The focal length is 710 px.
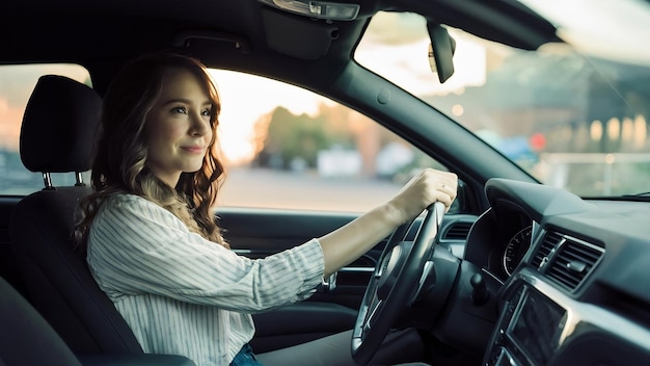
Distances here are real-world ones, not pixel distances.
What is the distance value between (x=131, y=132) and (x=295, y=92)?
1175 millimetres

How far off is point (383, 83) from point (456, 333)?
1.08 metres

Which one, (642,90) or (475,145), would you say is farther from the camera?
(475,145)

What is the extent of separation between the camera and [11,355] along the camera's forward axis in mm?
1442

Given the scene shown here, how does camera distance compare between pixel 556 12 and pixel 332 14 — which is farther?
pixel 332 14

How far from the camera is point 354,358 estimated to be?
5.37 feet

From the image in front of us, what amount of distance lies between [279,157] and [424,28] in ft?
28.1

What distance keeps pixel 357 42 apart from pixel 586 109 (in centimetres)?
913

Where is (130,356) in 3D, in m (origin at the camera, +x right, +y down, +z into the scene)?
(-0.43, 0.38, 1.57)

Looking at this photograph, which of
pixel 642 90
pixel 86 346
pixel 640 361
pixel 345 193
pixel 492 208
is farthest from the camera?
pixel 345 193

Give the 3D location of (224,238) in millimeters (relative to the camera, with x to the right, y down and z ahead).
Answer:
(-424, 235, 2990)

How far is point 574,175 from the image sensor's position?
7637 millimetres

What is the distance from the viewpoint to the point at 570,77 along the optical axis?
10914mm

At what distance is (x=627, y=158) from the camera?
19.9 ft

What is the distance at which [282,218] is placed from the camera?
10.1 ft

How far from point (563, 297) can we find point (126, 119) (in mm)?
1100

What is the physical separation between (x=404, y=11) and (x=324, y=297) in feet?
4.32

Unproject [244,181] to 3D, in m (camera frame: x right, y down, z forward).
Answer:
(-0.81, -0.02, 7.08)

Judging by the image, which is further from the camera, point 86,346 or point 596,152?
point 596,152

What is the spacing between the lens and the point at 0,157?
304 centimetres

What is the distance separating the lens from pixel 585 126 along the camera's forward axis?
10.7 metres

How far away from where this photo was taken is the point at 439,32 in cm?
222

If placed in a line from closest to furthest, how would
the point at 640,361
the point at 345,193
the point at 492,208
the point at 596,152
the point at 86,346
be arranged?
1. the point at 640,361
2. the point at 86,346
3. the point at 492,208
4. the point at 345,193
5. the point at 596,152
